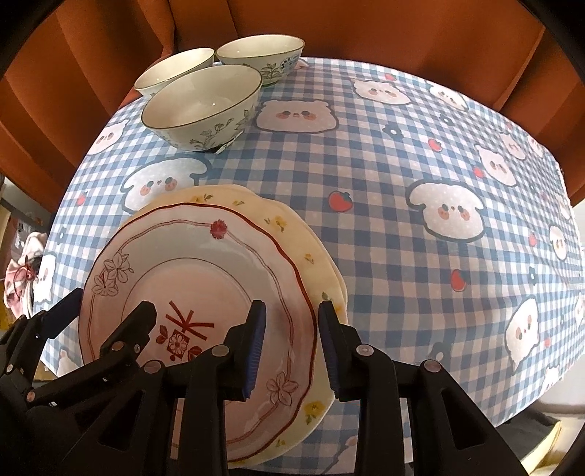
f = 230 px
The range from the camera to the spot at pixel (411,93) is 28 cm.
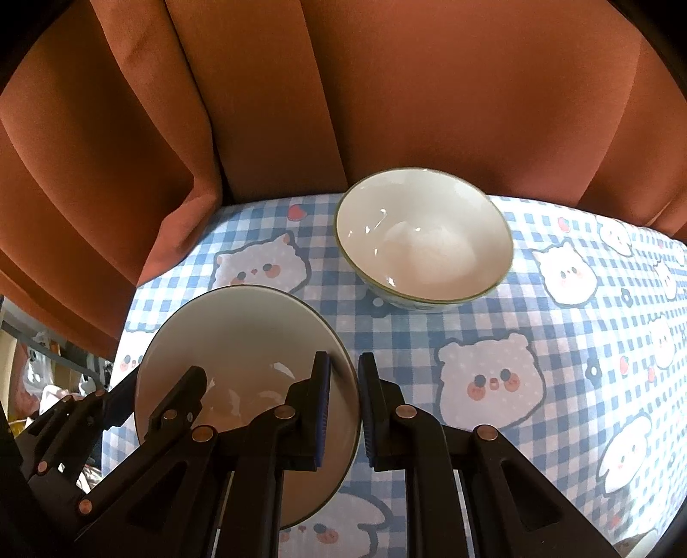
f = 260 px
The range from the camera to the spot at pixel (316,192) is 28 cm.
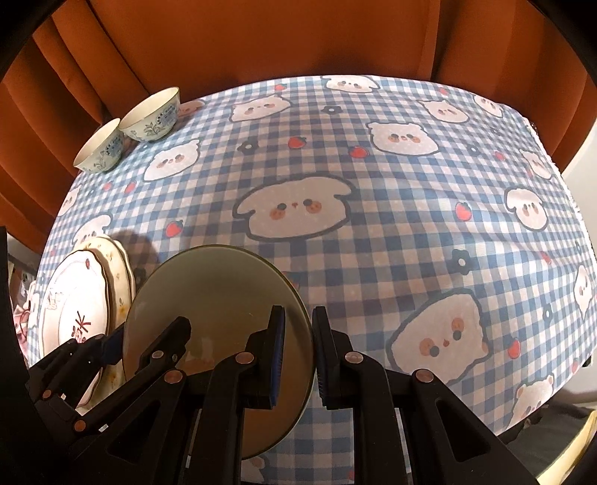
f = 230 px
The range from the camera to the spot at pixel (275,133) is 28 cm.
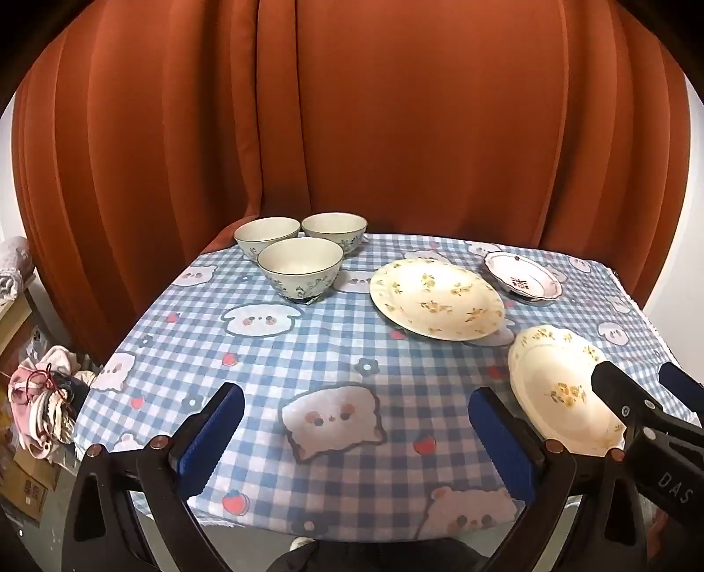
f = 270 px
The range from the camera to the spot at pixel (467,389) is 29 cm.
